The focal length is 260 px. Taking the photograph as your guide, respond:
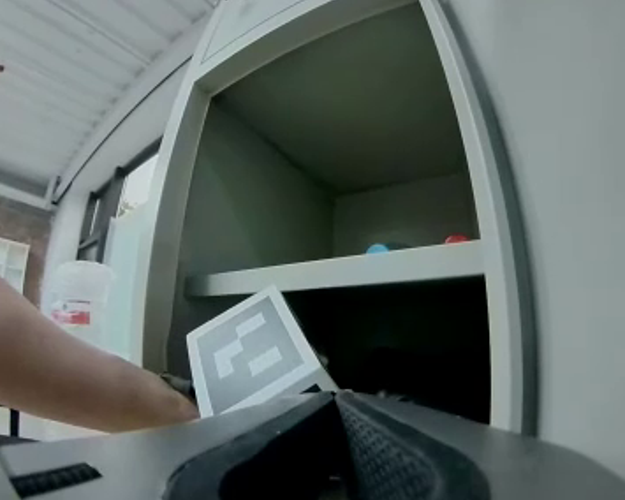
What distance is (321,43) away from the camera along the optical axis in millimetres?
218

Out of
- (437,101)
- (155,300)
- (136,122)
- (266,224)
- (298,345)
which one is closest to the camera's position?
(298,345)

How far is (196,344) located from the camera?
14.0 centimetres

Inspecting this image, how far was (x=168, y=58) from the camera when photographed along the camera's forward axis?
1541 mm

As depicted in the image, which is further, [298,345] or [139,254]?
[139,254]

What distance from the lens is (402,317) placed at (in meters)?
0.48

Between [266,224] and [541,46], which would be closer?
[541,46]

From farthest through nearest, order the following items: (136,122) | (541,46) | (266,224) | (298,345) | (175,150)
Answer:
1. (136,122)
2. (266,224)
3. (175,150)
4. (298,345)
5. (541,46)

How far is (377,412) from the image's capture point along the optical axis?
0.08 meters

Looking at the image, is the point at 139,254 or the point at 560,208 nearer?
the point at 560,208

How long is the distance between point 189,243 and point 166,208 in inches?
2.23

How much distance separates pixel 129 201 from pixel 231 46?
266.3 centimetres

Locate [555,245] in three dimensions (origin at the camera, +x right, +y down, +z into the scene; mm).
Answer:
(81, -2, 68)

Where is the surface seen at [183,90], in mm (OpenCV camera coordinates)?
(-151, -185, 272)

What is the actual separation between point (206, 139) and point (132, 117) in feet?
7.61

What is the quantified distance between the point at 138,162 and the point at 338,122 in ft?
9.04

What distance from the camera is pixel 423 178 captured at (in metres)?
0.51

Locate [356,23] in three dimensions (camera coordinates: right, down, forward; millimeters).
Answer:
(35, -201, 194)

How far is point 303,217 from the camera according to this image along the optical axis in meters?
0.48

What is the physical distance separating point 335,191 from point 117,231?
2.46 metres

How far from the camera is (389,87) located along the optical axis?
0.911 ft

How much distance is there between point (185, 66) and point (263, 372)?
80.25 inches

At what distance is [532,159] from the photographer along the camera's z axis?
7.8 centimetres
